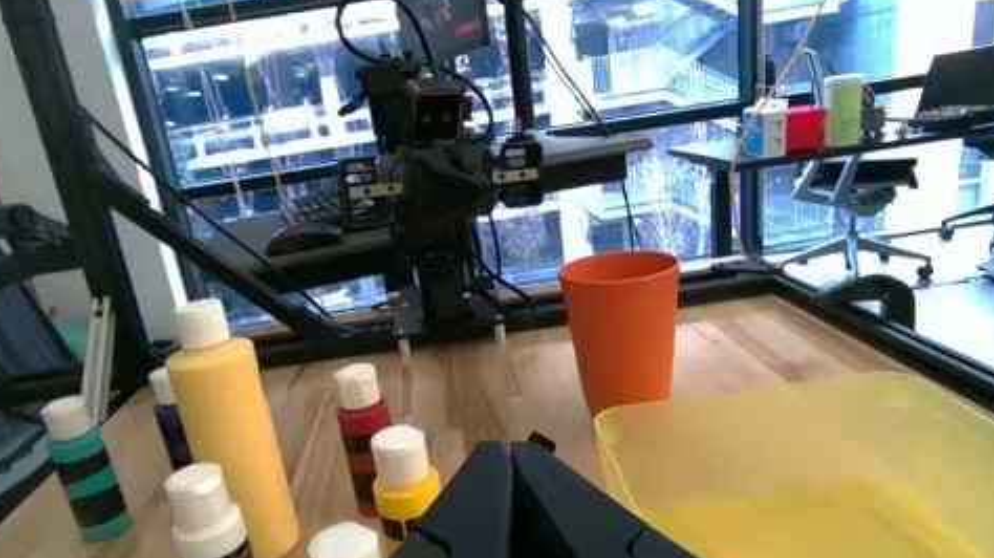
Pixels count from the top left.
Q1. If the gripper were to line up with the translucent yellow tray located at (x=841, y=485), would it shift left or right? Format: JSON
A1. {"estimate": "right"}

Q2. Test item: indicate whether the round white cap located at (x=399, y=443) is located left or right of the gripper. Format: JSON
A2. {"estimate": "left"}

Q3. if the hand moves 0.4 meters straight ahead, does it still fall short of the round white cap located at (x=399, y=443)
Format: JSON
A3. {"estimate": false}

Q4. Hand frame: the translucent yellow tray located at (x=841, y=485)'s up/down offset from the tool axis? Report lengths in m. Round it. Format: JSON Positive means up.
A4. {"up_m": -0.16}

